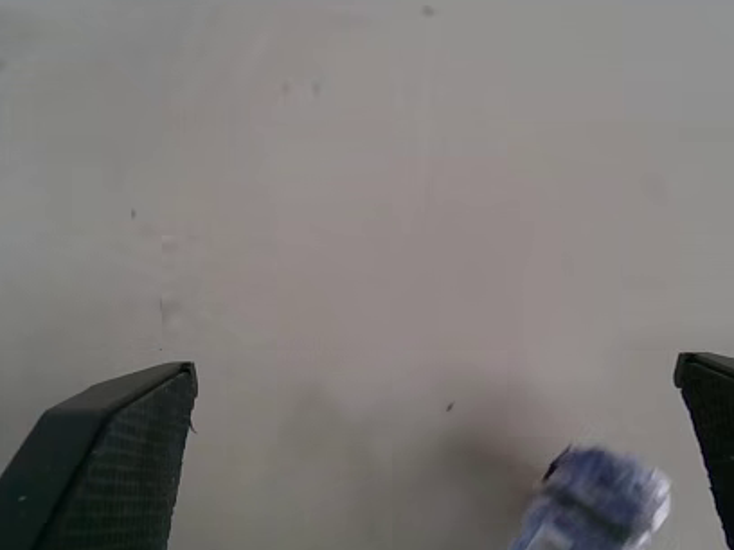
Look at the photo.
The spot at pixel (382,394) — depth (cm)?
Roughly 13.4 cm.

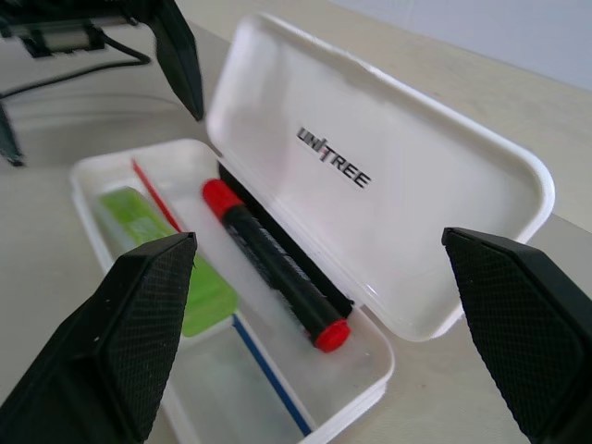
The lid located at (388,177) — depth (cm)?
Roughly 16.5 cm.

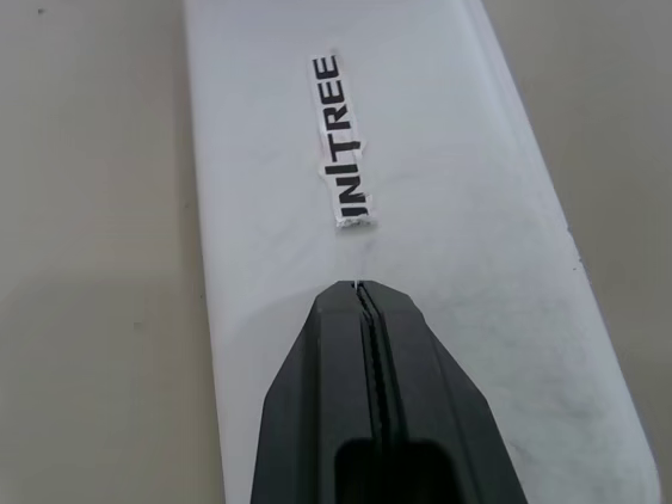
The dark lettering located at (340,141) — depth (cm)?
Roughly 11.1 cm.

